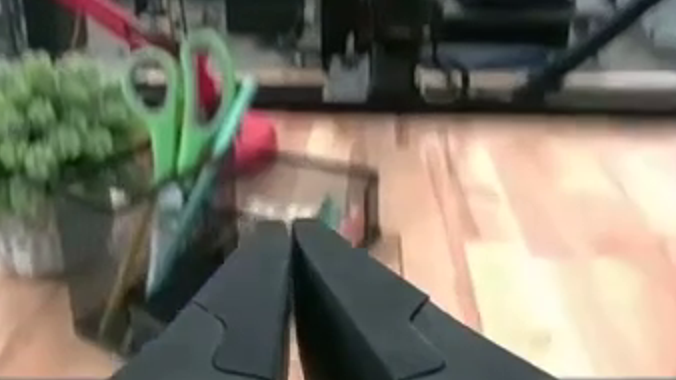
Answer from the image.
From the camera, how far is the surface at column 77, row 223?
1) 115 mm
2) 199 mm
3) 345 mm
3) 345 mm

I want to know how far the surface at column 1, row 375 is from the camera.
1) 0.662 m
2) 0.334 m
2) 0.334 m

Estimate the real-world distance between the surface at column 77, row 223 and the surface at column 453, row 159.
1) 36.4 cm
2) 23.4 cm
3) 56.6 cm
1) 36.4 cm

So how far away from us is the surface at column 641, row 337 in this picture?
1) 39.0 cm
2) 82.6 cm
1) 39.0 cm

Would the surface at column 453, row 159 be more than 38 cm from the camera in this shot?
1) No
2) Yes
2) Yes

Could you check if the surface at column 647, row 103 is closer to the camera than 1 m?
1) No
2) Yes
2) Yes

